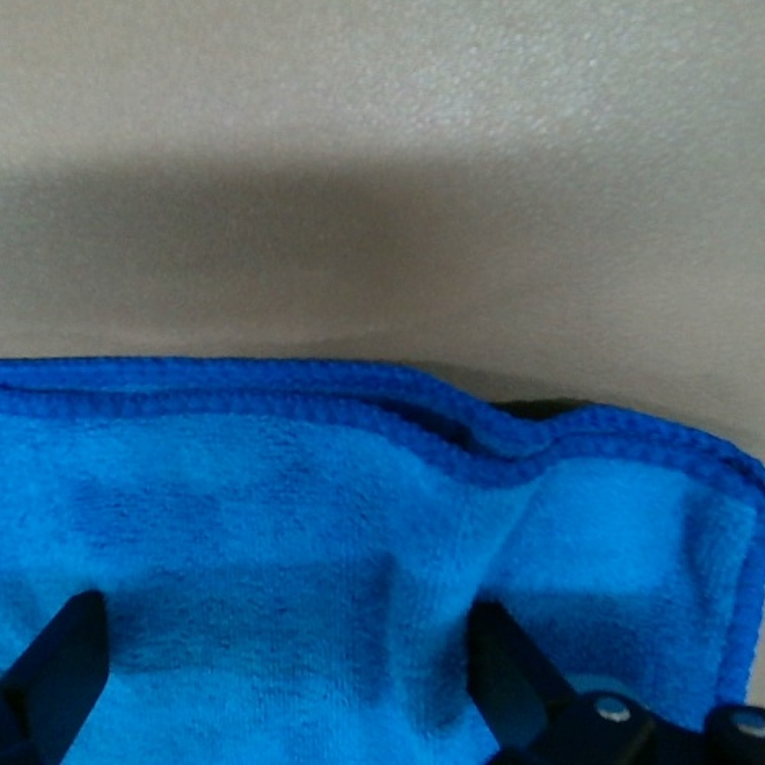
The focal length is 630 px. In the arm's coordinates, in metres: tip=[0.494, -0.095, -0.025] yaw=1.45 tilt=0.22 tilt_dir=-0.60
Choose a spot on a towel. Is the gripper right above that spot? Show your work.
Towel: pixel (291, 527)
Spot straight below the gripper: (288, 605)
Offset right in the image ≈ 0.004 m
Offset up in the image ≈ 0.035 m
Image right, in the arm's axes = (cos(yaw), sin(yaw)) = (cos(1.45), sin(1.45)) = (0.121, 0.993)
Image up, in the arm's axes = (-sin(yaw), cos(yaw)) = (-0.993, 0.121)
Move = offset right × image right + offset up × image up = 0.004 × (0.121, 0.993) + 0.035 × (-0.993, 0.121) = (-0.034, 0.008) m
Goal = tip + move = (0.494, -0.095) + (-0.034, 0.008) = (0.460, -0.087) m
Distance to move = √((-0.034)² + 0.008²) = 0.035 m
Lined up (within 0.02 m)? 0.035 ≥ 0.02, so no
